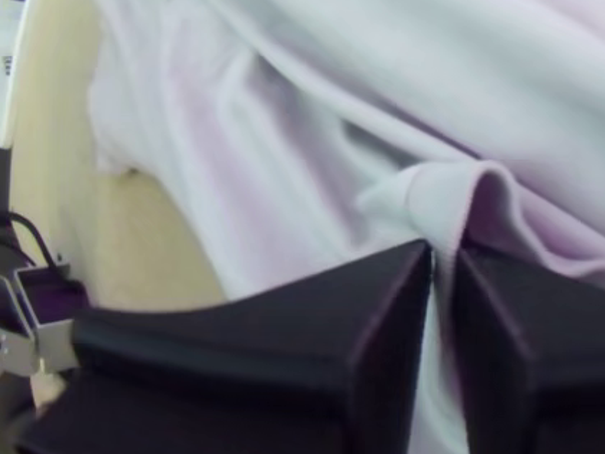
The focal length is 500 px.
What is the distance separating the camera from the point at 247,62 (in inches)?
6.74

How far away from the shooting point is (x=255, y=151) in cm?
17.1

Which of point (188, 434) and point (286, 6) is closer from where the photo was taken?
point (188, 434)

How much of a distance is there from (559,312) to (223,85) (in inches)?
5.99

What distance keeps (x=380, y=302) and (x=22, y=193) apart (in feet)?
1.825

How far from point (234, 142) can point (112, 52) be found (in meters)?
0.132

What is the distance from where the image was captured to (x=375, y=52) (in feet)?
0.434

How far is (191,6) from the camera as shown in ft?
0.629

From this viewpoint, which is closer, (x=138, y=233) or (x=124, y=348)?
(x=124, y=348)

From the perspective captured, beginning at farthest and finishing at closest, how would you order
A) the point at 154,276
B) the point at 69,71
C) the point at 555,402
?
1. the point at 69,71
2. the point at 154,276
3. the point at 555,402

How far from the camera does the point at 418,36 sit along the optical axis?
123mm

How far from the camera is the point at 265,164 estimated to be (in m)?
0.169

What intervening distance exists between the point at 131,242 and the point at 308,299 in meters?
0.270

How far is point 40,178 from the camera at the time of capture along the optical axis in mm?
445

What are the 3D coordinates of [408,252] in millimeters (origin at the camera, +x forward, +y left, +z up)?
(91, -20, -5)

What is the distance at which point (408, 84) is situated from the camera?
129 mm

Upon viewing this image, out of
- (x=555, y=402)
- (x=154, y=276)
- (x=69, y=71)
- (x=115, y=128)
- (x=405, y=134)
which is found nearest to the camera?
(x=555, y=402)

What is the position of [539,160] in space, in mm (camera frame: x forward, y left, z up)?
(112, -59, 16)

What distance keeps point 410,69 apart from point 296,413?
10.8cm

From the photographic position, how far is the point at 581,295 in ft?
0.193

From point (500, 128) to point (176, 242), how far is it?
202mm

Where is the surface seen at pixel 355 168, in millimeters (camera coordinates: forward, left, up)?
(151, -16, 18)

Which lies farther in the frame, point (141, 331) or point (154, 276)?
point (154, 276)
